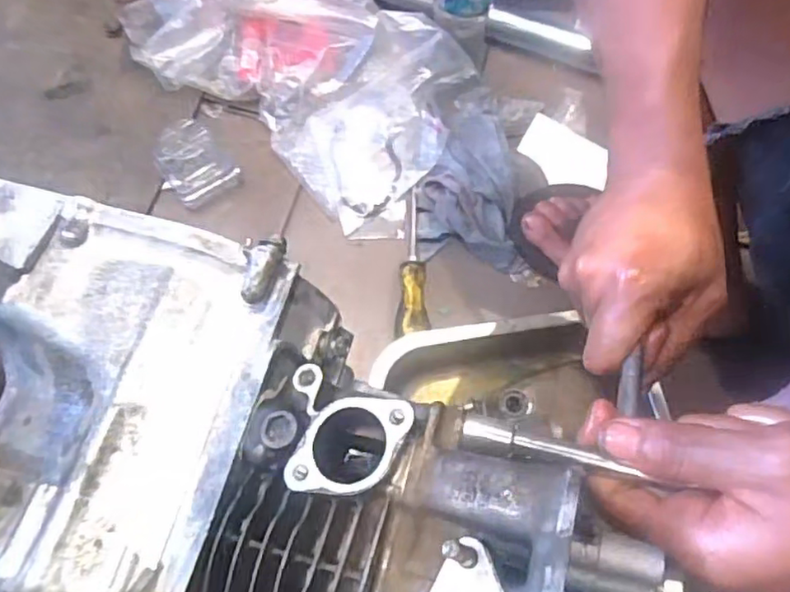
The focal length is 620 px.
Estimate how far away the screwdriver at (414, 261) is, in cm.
64.1
